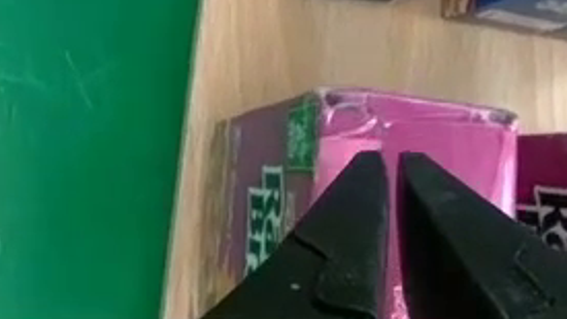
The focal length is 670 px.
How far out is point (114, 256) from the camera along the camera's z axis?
0.265 m

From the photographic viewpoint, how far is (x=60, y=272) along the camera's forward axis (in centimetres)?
26.0

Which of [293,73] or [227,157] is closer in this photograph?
[227,157]

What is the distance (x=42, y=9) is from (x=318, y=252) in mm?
219

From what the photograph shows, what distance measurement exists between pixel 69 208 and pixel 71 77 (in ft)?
0.163

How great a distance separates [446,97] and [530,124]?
0.040 m

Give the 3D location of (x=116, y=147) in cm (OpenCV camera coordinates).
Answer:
(-6.3, -0.6, 26.5)

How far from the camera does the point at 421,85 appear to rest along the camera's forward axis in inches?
9.98

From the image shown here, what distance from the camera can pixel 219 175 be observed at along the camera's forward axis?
0.736 ft

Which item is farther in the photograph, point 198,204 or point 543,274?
point 198,204

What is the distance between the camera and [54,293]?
26.0 cm

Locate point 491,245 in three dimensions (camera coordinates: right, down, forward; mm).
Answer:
(23, 9, 72)

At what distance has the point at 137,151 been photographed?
26.7 centimetres

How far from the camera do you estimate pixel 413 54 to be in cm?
25.3

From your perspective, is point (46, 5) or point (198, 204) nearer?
point (198, 204)

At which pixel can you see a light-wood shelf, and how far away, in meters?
(273, 58), 0.238 meters

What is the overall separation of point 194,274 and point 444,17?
133 millimetres

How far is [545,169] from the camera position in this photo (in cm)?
16.8
